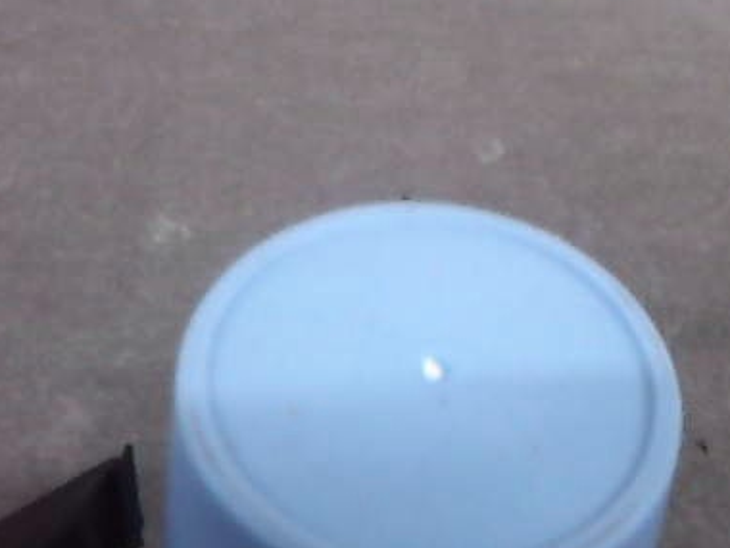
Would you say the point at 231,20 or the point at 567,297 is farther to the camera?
the point at 231,20

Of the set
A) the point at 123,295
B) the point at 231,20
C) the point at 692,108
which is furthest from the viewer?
the point at 231,20

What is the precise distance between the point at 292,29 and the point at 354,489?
1.002ft

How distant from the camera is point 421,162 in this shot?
304 millimetres

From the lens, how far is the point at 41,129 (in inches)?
12.17

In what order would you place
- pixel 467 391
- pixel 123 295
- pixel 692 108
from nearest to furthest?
pixel 467 391 < pixel 123 295 < pixel 692 108

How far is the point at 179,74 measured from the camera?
33.8cm

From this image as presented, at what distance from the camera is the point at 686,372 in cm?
23.9

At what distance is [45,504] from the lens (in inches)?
4.37

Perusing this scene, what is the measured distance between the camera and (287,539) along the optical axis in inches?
3.28

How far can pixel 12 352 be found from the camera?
0.785 ft

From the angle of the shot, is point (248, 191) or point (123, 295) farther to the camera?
point (248, 191)

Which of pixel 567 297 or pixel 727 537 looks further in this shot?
pixel 727 537

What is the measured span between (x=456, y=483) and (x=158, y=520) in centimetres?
13.4

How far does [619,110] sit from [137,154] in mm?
179

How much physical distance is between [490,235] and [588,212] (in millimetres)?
184

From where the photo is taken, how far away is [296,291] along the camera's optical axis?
106 millimetres

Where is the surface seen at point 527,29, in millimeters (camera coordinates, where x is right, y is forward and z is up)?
(71, 376, 106)

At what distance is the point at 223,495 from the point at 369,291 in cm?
3.1

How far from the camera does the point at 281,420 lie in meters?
0.092

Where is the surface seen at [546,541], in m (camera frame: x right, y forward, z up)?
(0.018, 0.083, -0.026)

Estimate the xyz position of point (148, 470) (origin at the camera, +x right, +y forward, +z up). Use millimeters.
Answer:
(-51, 214, -47)

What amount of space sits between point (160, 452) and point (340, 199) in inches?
4.20
